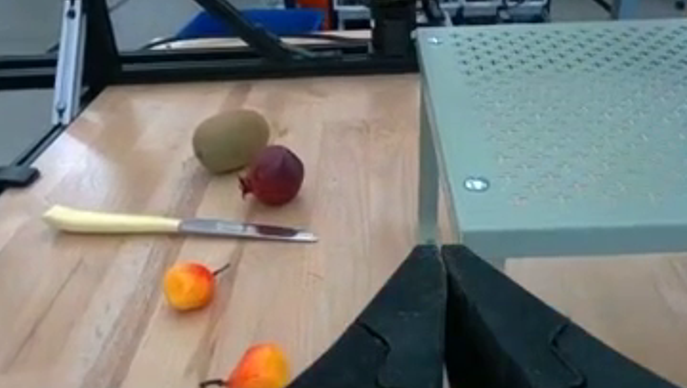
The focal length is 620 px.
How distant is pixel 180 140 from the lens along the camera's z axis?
0.630 metres

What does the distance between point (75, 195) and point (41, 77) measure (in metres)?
0.302

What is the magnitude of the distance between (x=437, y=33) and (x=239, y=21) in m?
0.396

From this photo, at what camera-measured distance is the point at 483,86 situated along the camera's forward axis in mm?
315

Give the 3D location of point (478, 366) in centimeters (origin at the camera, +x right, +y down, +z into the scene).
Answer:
(1.7, 2.2, 7.8)

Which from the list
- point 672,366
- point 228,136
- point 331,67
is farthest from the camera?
point 331,67

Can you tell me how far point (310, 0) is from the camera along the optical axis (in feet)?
8.828

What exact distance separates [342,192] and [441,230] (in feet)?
0.322

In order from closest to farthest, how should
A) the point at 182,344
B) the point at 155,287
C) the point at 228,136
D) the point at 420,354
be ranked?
the point at 420,354 < the point at 182,344 < the point at 155,287 < the point at 228,136

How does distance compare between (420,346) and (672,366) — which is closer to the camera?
(420,346)

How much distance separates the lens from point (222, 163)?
0.549 m

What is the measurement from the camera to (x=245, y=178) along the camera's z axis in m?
0.504

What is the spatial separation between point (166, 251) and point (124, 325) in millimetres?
77

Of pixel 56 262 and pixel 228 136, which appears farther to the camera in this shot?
pixel 228 136

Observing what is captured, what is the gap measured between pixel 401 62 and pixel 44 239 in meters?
0.444

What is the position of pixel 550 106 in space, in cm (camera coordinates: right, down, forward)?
(10.1, -4.3, 29.2)

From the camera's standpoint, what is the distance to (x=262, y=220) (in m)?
0.495

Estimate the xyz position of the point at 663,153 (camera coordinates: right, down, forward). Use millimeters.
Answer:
(131, -16, 245)

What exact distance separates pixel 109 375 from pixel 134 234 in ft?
0.476

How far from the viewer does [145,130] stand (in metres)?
0.652

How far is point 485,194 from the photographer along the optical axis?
0.736ft

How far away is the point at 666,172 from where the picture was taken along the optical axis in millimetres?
231
